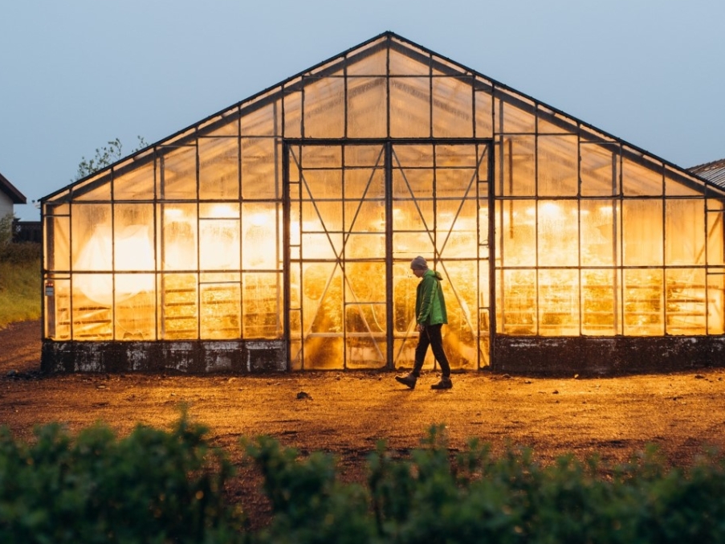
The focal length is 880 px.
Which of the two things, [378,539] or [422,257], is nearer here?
[378,539]

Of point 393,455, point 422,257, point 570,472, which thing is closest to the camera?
point 570,472

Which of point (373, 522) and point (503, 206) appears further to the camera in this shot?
point (503, 206)

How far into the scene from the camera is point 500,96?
48.0 ft

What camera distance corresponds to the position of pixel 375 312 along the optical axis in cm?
1471

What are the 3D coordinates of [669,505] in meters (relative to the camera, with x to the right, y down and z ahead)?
(1.39, 1.05, 4.01)

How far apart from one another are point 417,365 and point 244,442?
821cm

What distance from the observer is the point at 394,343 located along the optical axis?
14735mm

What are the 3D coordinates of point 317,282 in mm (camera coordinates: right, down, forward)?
(-744, 171, 14594)

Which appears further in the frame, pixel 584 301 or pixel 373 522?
pixel 584 301

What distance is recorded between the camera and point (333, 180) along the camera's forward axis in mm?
14745

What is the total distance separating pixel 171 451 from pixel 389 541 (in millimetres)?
1499

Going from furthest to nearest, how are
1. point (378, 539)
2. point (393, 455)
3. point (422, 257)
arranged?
point (422, 257), point (393, 455), point (378, 539)

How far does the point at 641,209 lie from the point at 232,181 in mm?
6736

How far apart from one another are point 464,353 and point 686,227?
4.18 meters

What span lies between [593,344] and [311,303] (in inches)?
184

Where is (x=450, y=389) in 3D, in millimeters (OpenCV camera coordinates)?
(1278, 1710, 12925)

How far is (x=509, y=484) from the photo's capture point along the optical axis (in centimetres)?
437

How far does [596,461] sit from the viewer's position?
4914mm

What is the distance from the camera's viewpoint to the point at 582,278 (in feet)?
47.2

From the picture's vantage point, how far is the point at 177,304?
1439 centimetres

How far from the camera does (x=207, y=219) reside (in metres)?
14.4

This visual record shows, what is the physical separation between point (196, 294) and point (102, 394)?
2464 millimetres
